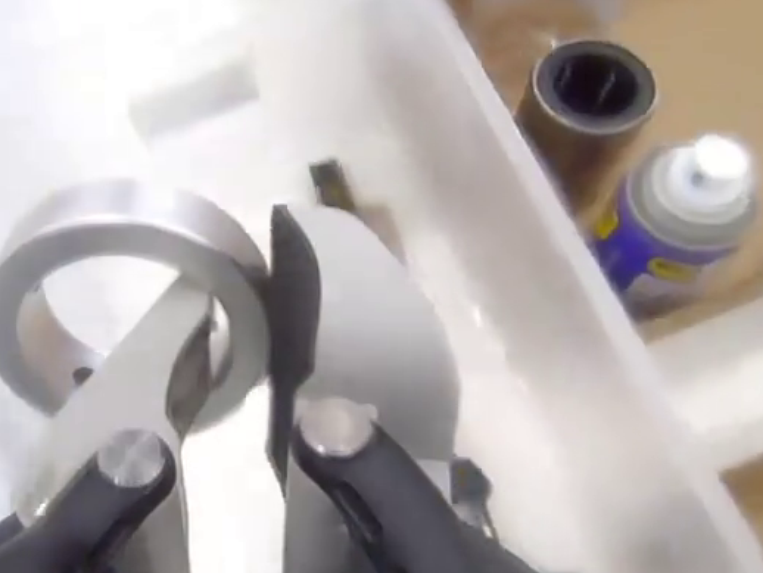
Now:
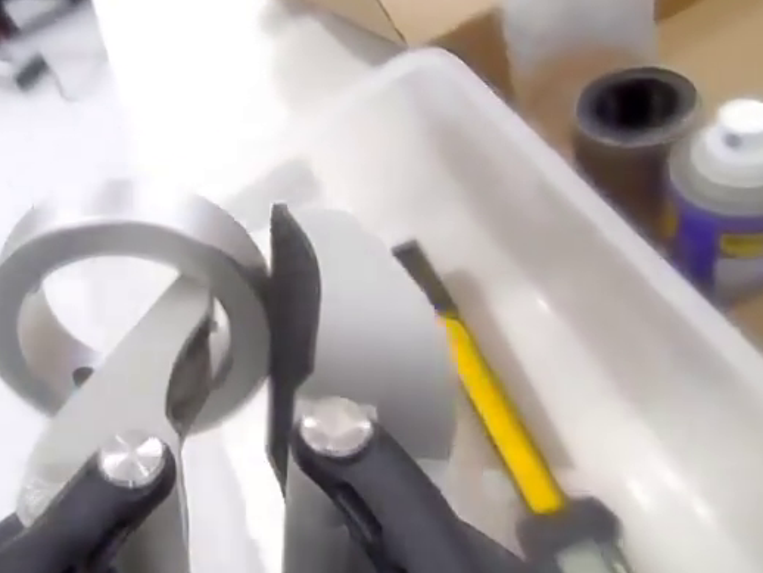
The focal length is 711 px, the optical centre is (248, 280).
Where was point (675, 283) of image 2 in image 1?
[602, 292]
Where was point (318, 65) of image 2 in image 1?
out of view
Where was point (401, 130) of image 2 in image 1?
[352, 46]
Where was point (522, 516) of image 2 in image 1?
hidden
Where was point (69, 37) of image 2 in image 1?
out of view
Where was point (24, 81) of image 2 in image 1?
out of view
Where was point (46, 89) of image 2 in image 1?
out of view
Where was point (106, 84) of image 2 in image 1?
out of view
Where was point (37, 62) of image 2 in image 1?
out of view
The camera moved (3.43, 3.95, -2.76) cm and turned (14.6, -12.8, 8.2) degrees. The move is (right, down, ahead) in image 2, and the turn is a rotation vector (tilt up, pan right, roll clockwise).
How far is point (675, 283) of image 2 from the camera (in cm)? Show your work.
Match in image 1: (602, 292)
Lens distortion: too large to triangulate
Depth by eye ≈ 21.6 cm
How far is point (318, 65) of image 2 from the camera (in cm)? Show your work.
Match in image 1: out of view, so can't triangulate
Depth by eye ≈ 52.9 cm
